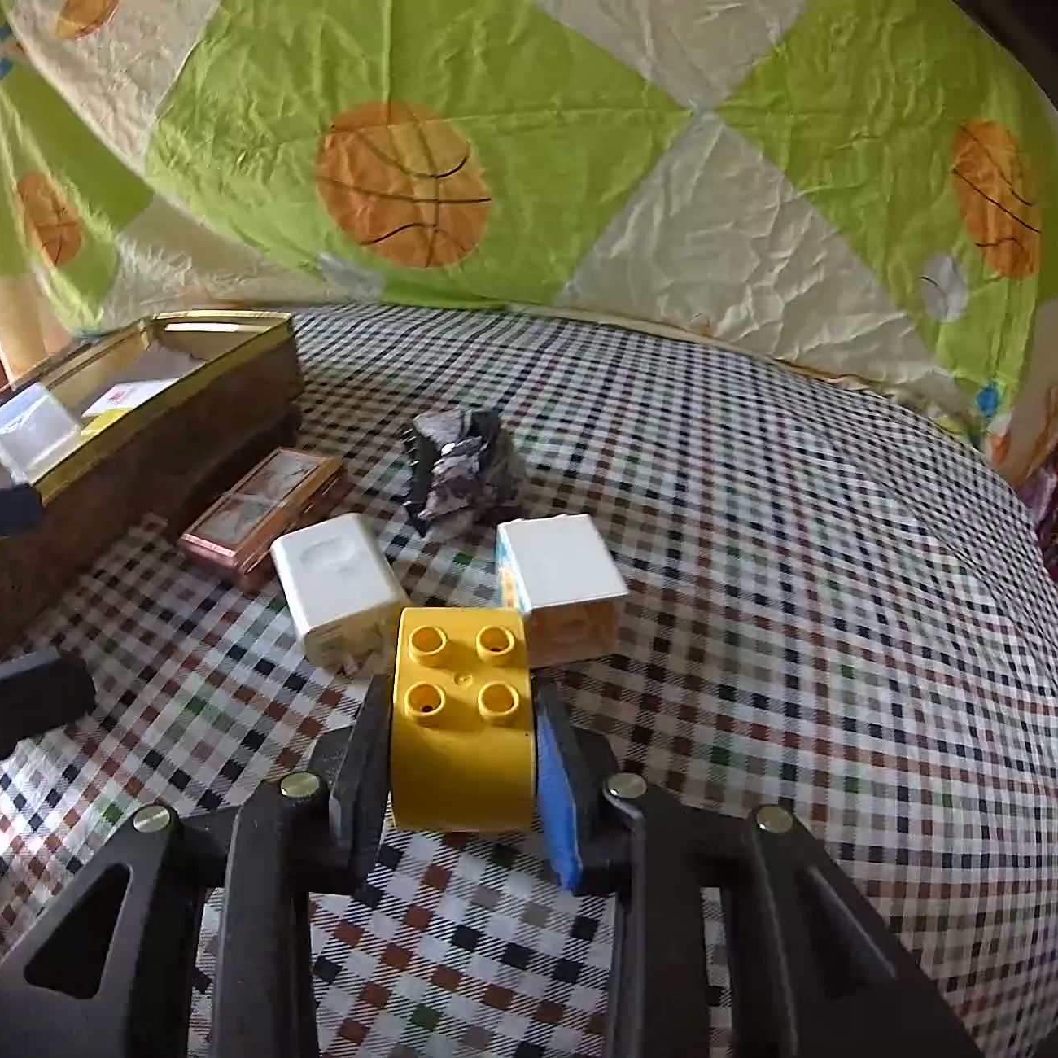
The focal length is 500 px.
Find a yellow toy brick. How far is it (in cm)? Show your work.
Location: (463, 706)
Endpoints: (391, 719), (533, 721)
Apparent size = sqrt((533 - 391)^2 + (721 - 719)^2) = 142 px
Actual size ≈ 3.0 cm
Distance from the camera = focal length * actual size / apparent size = 500 * 3.0 / 142 = 10.6 cm
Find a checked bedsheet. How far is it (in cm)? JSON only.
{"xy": [848, 640], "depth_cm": 15.7}
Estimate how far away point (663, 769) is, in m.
0.130
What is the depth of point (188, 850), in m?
0.063
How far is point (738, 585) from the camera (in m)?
0.181
